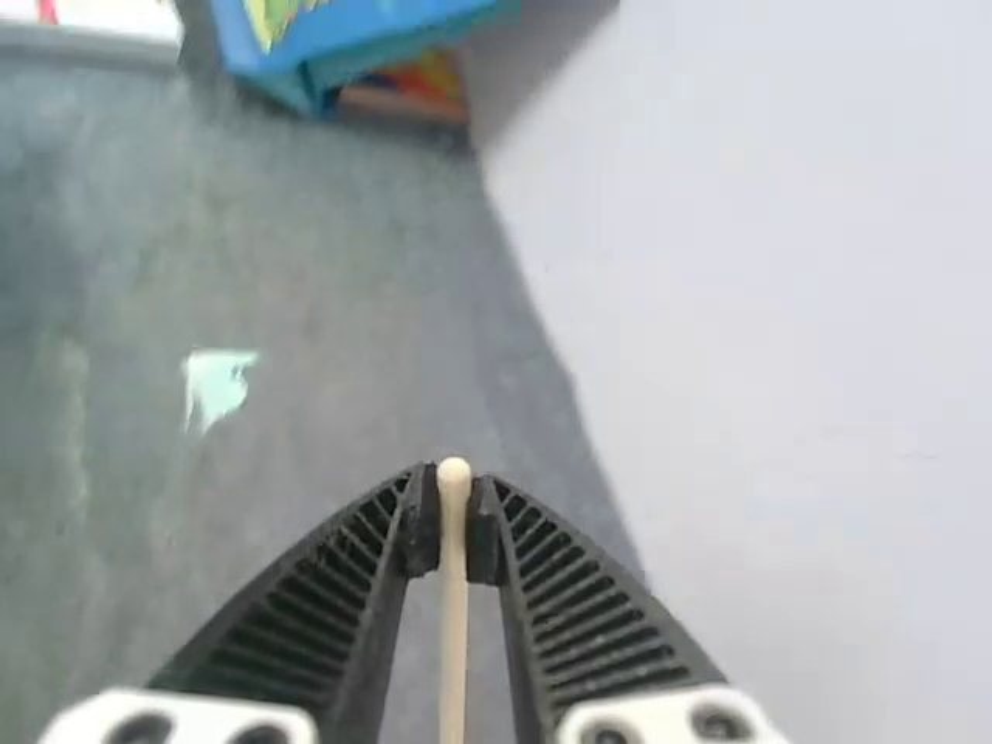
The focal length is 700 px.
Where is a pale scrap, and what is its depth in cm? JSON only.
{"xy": [219, 386], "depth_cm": 37.0}
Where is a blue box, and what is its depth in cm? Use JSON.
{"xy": [343, 31], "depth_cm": 45.0}
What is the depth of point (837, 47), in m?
0.382
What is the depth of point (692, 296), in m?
0.461
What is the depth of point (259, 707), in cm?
7.5
